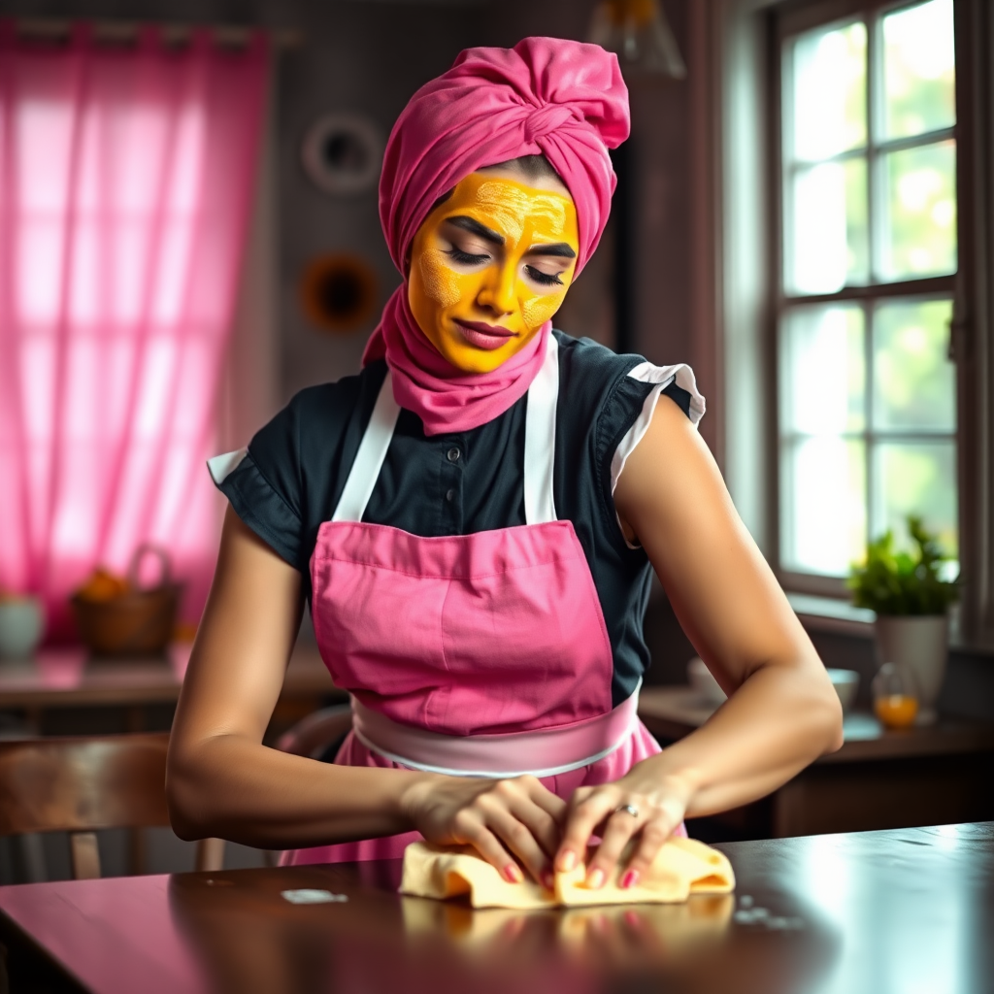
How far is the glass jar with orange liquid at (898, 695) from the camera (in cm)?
282.6
